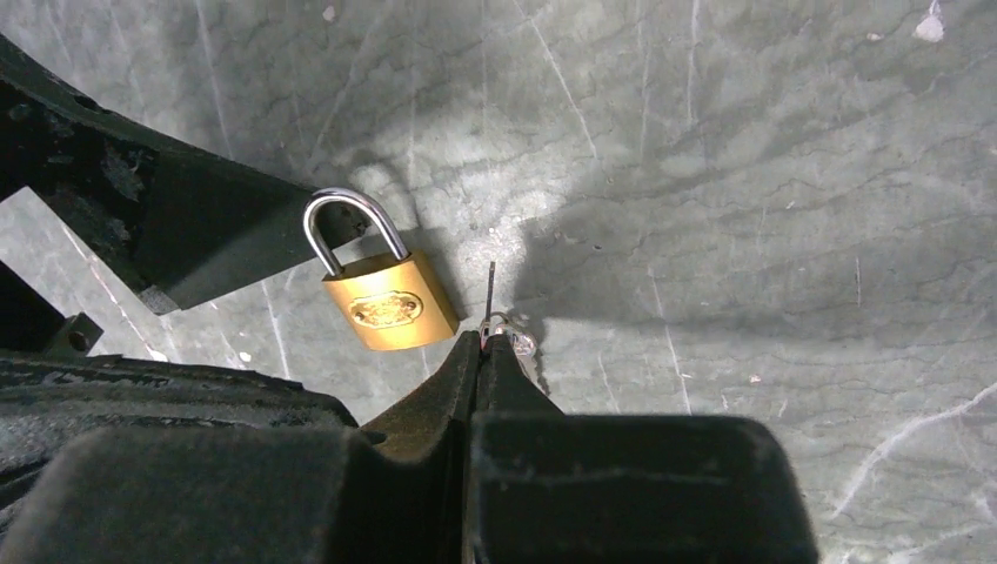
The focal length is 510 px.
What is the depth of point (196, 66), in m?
0.165
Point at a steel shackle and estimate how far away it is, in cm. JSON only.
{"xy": [330, 194], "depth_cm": 15.4}
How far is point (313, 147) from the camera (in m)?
0.162
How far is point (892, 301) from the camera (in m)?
0.116
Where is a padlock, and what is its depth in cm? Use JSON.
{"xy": [386, 288], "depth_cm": 16.1}
